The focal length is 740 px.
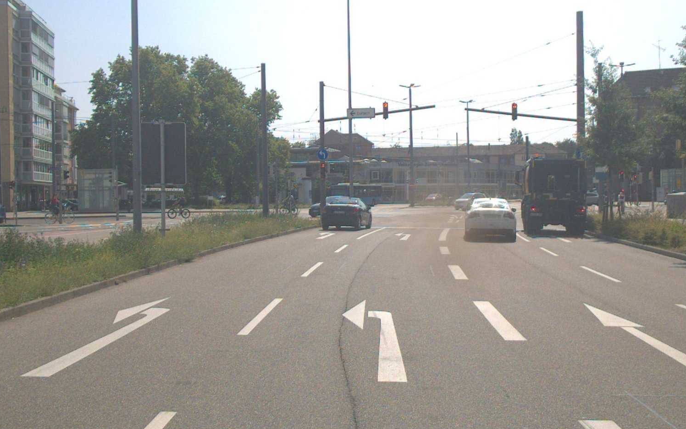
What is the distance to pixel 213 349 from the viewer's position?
747 cm

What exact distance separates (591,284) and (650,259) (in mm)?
6097

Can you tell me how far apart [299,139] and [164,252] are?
2454cm

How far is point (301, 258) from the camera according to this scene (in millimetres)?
18123

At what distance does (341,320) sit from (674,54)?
1522cm

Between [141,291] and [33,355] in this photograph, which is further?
[141,291]

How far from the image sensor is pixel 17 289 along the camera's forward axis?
9669 millimetres

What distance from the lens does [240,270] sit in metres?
15.3

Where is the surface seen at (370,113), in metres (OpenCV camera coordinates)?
(1.46, -5.16, 39.49)

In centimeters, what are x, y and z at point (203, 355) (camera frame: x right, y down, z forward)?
(-133, 128, 714)

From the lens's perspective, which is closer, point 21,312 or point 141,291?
point 21,312

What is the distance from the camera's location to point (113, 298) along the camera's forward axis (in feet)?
36.9

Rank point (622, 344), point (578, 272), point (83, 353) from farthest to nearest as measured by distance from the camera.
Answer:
point (578, 272) > point (622, 344) > point (83, 353)

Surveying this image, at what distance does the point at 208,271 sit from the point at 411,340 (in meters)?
7.72

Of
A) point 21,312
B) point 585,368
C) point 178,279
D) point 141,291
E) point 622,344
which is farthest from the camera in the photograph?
point 178,279

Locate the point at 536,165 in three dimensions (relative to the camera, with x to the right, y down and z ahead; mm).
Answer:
(8236, -1979, 31314)

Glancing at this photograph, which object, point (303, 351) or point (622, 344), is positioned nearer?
point (303, 351)

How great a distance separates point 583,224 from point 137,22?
66.7ft

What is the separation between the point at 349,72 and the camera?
46864 millimetres

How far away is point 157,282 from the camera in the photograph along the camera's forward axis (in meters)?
13.1

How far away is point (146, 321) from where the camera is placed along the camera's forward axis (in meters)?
9.16

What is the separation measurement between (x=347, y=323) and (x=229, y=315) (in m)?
1.57

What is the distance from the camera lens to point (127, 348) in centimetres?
753
